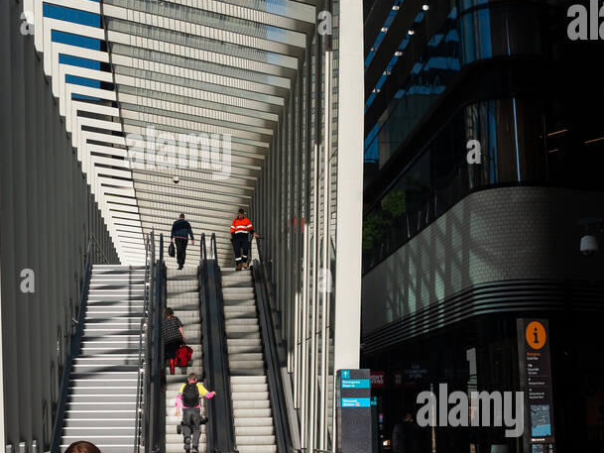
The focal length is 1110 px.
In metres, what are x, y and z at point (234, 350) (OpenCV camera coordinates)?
(-1.44, 2.63, 23.59)

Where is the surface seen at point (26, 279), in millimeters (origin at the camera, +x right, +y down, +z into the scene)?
(-4423, 852, 17516)

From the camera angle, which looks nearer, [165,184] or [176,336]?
[176,336]

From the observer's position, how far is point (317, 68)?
21.2 m

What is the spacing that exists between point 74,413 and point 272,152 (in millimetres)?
10611

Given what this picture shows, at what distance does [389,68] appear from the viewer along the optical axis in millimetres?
34375

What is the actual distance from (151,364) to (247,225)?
8.05m

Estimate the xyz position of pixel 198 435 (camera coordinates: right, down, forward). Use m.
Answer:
(-1.83, 3.71, 19.69)

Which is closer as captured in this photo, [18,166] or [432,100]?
[18,166]

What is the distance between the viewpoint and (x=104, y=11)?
820 inches

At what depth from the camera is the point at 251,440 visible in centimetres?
2025

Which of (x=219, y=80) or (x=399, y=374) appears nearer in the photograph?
(x=219, y=80)

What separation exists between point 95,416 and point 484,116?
966cm

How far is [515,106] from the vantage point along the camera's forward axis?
22.2 meters

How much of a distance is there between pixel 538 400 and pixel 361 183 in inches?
194

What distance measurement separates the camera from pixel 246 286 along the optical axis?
2703cm

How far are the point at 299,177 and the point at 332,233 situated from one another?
197 inches

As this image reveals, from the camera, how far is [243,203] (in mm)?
36944

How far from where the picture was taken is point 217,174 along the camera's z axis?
3265cm

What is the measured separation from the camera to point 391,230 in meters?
31.6

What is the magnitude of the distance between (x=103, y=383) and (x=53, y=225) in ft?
11.1

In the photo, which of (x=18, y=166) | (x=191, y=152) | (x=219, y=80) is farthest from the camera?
(x=191, y=152)

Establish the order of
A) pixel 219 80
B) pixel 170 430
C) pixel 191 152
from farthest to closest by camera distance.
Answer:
pixel 191 152
pixel 219 80
pixel 170 430
